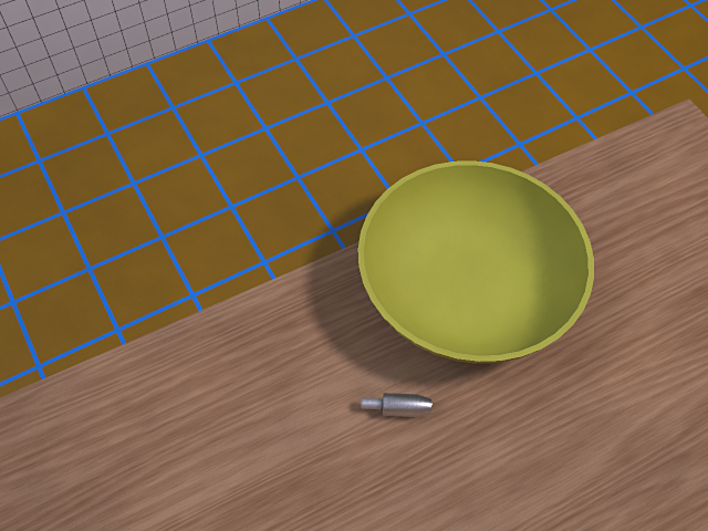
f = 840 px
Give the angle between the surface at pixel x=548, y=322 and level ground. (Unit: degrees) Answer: 50°
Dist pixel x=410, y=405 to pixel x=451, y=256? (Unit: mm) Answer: 95mm
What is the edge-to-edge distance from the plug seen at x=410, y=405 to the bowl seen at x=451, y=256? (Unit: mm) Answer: 22mm
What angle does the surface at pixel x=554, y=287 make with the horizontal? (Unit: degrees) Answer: 43°
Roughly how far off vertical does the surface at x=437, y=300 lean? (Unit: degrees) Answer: 90°
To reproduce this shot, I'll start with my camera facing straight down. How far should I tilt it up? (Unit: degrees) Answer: 31°
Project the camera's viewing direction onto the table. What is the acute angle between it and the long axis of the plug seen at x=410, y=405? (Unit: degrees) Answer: 88°
